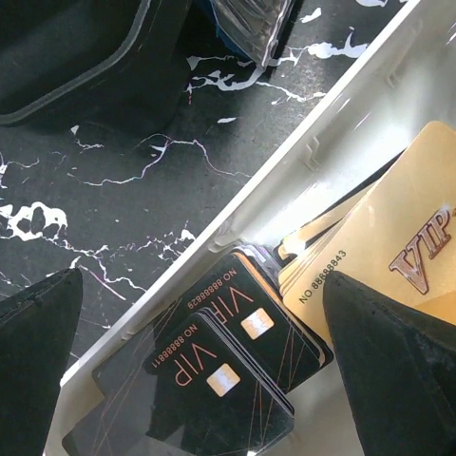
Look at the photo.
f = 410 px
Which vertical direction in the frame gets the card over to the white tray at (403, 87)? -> Up.
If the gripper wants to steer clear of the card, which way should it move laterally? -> Left.
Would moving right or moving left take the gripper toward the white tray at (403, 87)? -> Right.
